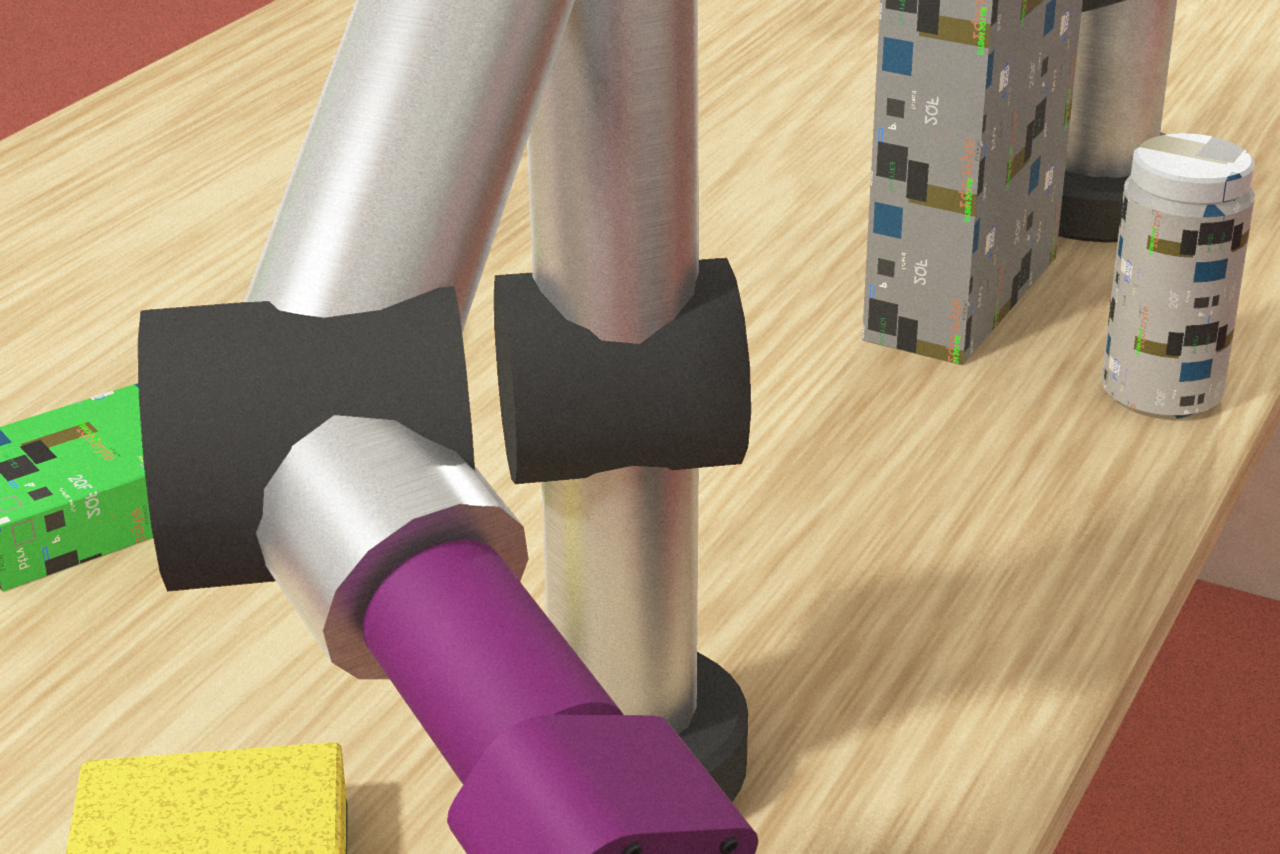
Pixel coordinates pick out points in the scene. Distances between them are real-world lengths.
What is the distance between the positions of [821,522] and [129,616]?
346 mm

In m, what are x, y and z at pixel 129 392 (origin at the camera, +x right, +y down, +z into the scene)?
(-0.271, -0.018, 1.127)

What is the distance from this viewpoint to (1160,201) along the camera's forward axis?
110.9 centimetres

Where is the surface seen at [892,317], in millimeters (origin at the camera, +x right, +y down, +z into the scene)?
(146, -63, 1230)

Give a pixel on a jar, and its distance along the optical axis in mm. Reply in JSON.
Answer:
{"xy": [1178, 275], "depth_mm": 1119}

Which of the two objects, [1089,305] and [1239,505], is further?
[1239,505]

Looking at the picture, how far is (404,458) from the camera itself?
22.18 inches

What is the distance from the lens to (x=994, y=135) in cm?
116.8

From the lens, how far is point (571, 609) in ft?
2.77

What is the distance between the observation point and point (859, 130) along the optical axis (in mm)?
1518

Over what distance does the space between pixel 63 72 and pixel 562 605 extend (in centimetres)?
302.4

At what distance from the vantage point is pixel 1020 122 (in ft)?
3.95

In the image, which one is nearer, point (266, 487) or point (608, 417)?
point (266, 487)

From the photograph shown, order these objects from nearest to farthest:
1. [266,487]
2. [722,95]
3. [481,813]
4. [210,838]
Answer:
[481,813] → [266,487] → [210,838] → [722,95]

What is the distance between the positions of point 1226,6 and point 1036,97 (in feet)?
1.95

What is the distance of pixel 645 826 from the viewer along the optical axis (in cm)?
48.9

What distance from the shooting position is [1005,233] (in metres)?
1.23

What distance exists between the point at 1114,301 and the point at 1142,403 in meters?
0.06
